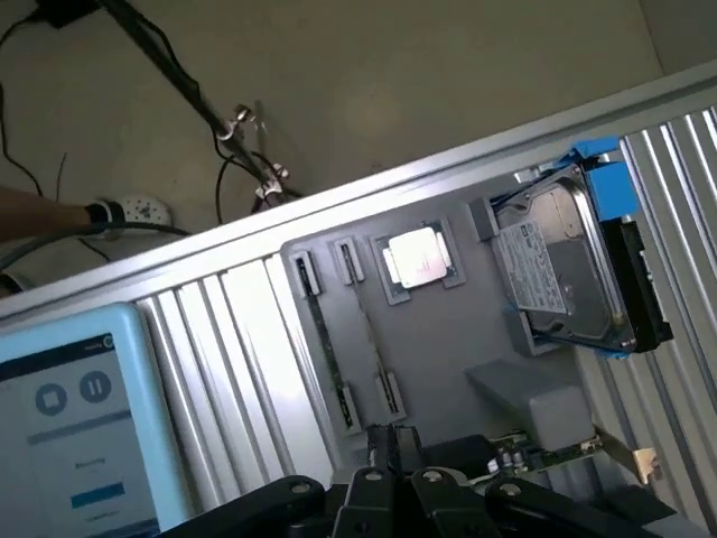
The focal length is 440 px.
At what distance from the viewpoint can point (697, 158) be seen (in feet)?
1.25

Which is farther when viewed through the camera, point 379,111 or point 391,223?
point 379,111

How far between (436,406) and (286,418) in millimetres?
124

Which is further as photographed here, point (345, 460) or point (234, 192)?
point (234, 192)

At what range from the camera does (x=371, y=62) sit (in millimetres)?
1255

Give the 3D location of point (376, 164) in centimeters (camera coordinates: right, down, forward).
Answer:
(5.4, -30.6, 122.8)

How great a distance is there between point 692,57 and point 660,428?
1.24m

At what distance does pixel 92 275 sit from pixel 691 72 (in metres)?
0.55

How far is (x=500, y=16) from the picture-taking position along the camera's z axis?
1.27 m

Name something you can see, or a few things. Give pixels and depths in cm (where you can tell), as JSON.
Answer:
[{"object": "ram", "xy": [327, 342], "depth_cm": 35.2}, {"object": "lit tablet screen", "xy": [67, 426], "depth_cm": 32.9}, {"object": "ribbed table", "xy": [248, 371], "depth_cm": 36.6}, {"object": "hard drive", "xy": [560, 270], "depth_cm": 25.8}, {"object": "processor chip", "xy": [417, 258], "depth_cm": 35.1}, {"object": "green card", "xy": [560, 454]}]

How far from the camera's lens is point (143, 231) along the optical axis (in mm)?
1217

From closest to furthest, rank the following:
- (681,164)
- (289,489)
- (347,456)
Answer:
(289,489) < (347,456) < (681,164)

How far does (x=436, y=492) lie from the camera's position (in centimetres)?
10.1

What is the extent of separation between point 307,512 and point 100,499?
311 mm

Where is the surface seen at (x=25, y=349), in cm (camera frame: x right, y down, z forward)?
(-24.9, 5.6, 32.6)

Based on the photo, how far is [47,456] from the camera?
0.33 m

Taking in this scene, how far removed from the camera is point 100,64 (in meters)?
1.26

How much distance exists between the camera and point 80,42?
126.6 centimetres
